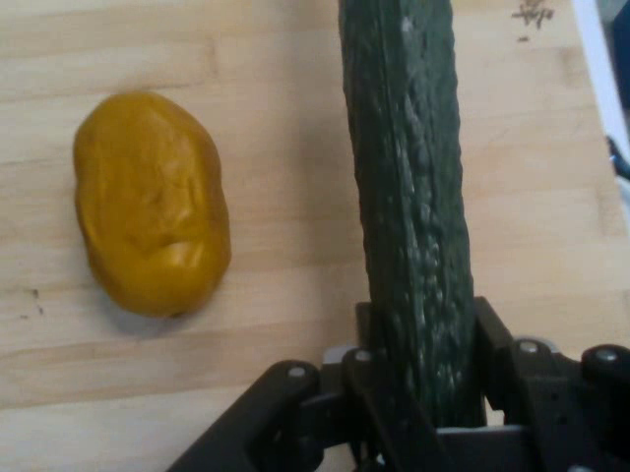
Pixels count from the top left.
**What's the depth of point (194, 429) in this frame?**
I'd say 24.7 centimeters.

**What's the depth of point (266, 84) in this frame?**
I'd say 27.8 centimeters.

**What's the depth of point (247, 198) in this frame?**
I'd say 26.6 centimeters.

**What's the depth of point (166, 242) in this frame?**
I'd say 21.9 centimeters.

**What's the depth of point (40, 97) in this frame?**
I'd say 27.9 centimeters.

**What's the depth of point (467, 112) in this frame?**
I'd say 27.3 centimeters.

